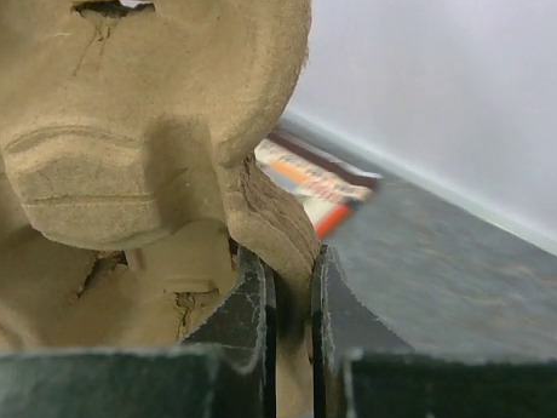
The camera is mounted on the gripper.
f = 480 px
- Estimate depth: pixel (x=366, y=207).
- 78.5 centimeters
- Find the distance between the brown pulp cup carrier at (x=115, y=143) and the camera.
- 9.9 centimeters
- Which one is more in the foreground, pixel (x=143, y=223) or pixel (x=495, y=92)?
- pixel (x=143, y=223)
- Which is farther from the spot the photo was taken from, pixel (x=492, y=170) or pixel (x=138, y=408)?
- pixel (x=492, y=170)
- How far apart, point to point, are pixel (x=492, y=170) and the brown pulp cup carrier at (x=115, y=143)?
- 68.4 centimeters
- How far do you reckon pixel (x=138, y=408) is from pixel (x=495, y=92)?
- 65.5 centimeters
